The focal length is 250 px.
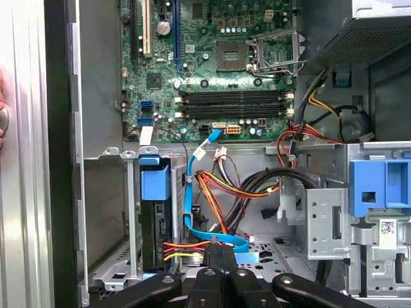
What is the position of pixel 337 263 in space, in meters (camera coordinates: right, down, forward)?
(0.121, 0.099, 0.232)

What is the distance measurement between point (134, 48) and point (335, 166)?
0.306 m

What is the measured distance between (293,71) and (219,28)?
0.122m

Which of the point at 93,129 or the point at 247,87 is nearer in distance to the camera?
the point at 93,129

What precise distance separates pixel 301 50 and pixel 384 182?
0.673 ft

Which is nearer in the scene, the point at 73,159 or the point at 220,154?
the point at 73,159

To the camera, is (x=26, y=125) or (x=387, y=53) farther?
(x=26, y=125)

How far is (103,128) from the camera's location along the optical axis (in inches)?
12.60

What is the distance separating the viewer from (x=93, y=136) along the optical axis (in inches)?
11.60

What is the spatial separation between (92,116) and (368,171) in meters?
0.284

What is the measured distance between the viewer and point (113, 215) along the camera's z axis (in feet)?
1.107

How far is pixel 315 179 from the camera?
27.9 cm

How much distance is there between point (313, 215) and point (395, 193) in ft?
0.223

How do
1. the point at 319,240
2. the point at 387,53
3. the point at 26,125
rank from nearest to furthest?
the point at 319,240 → the point at 387,53 → the point at 26,125

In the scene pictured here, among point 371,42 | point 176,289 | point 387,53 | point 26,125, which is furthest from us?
point 26,125

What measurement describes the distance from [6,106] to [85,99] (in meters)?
0.220

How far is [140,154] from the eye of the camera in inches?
8.92

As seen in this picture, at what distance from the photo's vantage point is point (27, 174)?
39.9 centimetres

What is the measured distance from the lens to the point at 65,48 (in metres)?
0.212

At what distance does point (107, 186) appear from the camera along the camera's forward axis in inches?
12.81

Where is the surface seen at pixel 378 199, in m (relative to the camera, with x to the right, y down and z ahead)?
(0.139, 0.034, 0.203)

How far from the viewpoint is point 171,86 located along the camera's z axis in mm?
367

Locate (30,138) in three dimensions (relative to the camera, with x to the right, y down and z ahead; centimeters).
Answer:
(-27.9, -3.0, 39.8)
